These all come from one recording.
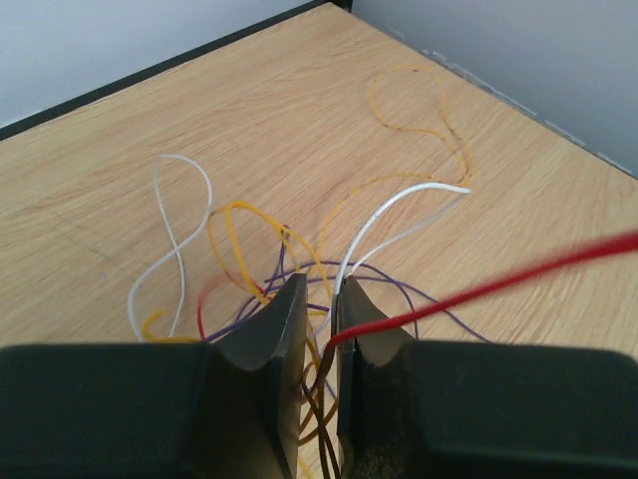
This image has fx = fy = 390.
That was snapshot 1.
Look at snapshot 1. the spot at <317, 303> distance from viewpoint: 247 mm.
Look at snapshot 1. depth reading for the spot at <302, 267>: 260 mm.
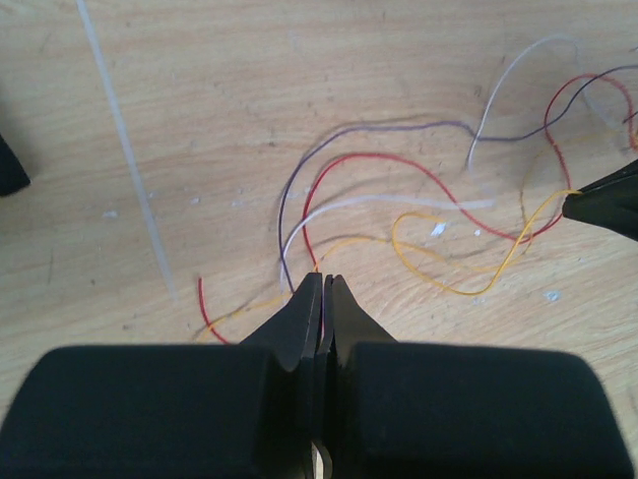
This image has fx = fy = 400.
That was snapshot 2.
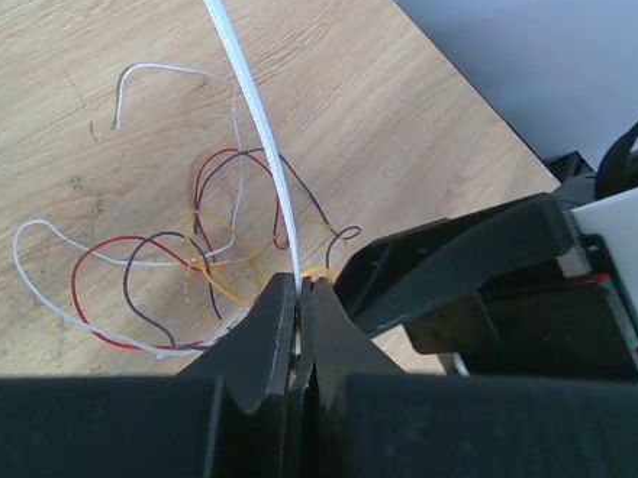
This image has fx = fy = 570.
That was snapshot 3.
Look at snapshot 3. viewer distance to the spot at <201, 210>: 412 mm.
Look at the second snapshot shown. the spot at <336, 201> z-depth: 292 mm.
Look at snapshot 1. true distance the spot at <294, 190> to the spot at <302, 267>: 67 mm.
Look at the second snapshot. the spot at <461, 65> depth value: 340 mm.
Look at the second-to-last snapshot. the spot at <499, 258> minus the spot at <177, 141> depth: 53 mm.
